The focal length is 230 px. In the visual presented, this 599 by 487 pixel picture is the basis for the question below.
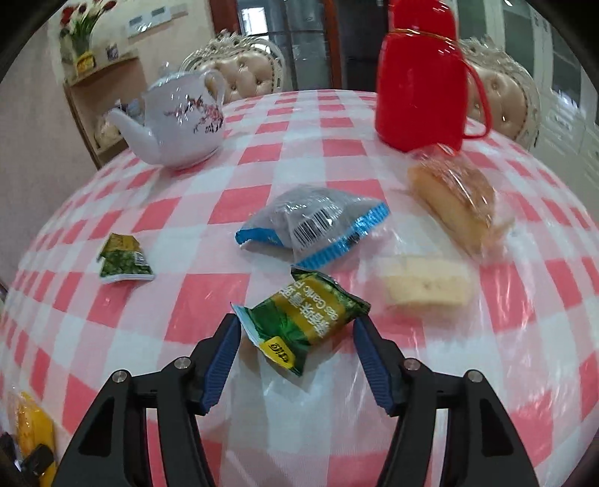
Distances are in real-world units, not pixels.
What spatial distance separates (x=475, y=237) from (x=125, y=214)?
0.379 metres

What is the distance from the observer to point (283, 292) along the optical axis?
12.1 cm

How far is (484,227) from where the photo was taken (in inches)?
4.65

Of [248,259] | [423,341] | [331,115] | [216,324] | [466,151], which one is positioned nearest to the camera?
[423,341]

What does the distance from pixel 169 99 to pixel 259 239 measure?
0.806 ft

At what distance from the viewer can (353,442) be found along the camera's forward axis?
80 millimetres

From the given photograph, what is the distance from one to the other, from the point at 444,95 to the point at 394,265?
23.3 centimetres

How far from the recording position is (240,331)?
113 millimetres

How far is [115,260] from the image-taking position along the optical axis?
14.2 cm

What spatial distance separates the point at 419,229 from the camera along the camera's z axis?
6.35 inches

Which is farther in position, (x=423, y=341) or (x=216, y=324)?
(x=216, y=324)

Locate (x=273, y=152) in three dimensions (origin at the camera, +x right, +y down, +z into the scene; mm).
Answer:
(-30, -136, 274)

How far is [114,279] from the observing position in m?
0.140

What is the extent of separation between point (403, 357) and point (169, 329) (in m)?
0.138

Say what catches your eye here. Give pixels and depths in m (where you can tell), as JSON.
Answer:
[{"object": "checkered table", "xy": [146, 337], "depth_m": 0.128}, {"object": "pale cake slice", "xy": [427, 289], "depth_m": 0.112}, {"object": "wrapped bread roll", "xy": [457, 202], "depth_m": 0.134}, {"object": "small green packet", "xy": [124, 259], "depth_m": 0.148}, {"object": "red thermos jug", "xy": [419, 75]}, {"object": "white teapot", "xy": [180, 120], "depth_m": 0.230}]

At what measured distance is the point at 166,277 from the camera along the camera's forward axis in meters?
0.161

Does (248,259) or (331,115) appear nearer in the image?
(248,259)

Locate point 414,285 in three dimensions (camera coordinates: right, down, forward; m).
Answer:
(0.066, 0.016, 0.116)
